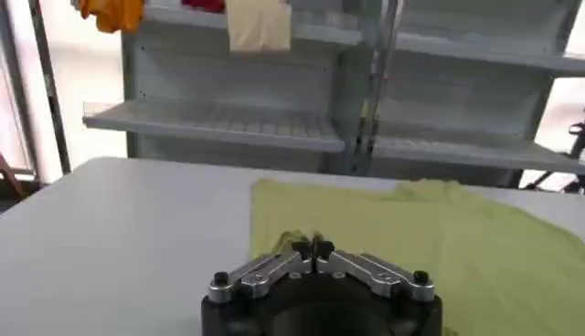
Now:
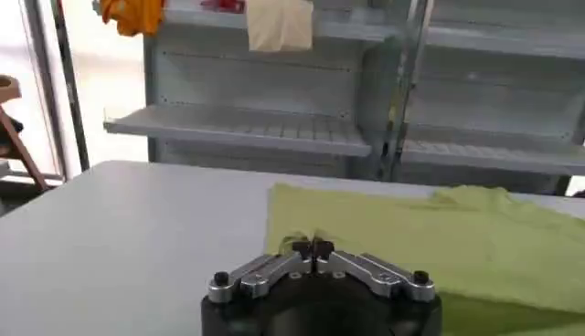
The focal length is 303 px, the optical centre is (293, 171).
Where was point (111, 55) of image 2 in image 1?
[86, 48]
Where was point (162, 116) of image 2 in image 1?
[141, 111]
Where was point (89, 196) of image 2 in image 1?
[84, 190]
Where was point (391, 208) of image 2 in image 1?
[360, 199]
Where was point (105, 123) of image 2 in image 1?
[84, 118]
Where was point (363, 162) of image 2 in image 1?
[338, 157]
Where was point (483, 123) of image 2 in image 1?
[448, 121]
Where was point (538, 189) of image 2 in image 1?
[495, 182]
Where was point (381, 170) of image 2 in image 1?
[355, 165]
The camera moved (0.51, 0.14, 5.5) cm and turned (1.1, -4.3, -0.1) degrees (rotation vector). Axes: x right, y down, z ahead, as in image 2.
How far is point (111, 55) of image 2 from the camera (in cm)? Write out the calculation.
Match in image 1: (86, 48)
Lens distortion: small
Without the rotation = (86, 48) rotated by (-1.1, 4.3, 0.1) degrees = (119, 60)
Shift in x = 119 - 111 = 8 px, too small to triangulate
Depth by eye ≈ 143.1 cm
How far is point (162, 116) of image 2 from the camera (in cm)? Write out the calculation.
Match in image 1: (141, 111)
Lens distortion: small
Without the rotation = (141, 111) rotated by (-1.1, 4.3, 0.1) degrees = (169, 119)
Shift in x = 169 - 162 = 7 px, too small to triangulate
Depth by eye ≈ 112.2 cm
